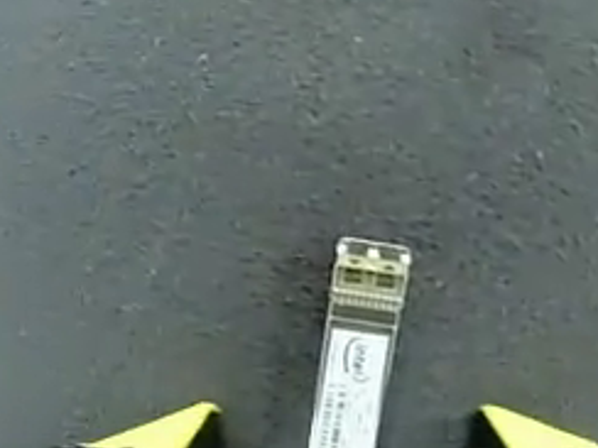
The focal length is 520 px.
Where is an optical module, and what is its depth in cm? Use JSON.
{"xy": [351, 405], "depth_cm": 9.7}
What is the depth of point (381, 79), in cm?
10.5
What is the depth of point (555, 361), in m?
0.100
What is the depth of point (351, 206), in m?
0.104
